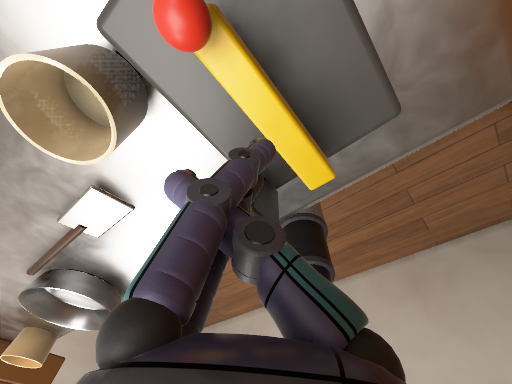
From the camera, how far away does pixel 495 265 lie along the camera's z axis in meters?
1.35

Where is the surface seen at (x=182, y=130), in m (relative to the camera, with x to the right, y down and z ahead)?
(-0.085, -0.071, 0.275)

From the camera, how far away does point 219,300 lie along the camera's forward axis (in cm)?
220.8

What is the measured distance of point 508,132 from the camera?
111.2 cm

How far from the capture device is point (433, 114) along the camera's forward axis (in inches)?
9.91

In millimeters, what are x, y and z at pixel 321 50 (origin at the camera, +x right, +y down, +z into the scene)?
(47, -101, 169)

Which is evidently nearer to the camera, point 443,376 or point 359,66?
point 359,66

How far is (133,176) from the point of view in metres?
0.32

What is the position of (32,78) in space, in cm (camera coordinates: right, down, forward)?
(-19.2, -9.8, 20.4)

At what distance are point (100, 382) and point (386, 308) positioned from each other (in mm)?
1930

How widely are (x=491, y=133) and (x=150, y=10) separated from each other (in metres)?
1.53

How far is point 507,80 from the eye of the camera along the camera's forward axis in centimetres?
22.9

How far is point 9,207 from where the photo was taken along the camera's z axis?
0.37m

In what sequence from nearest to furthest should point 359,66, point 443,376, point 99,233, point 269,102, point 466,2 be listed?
point 269,102, point 359,66, point 466,2, point 99,233, point 443,376

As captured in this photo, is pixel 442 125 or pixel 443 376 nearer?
pixel 442 125

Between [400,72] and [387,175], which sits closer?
[400,72]

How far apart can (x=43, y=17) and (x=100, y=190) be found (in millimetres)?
189

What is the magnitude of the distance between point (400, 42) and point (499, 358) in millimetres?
1663

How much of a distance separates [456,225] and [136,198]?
1.85m

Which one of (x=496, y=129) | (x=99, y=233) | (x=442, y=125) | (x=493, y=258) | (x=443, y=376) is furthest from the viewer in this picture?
(x=493, y=258)

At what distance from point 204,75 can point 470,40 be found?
236 mm

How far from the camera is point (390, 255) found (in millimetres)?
1701

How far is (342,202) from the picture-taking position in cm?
141.7
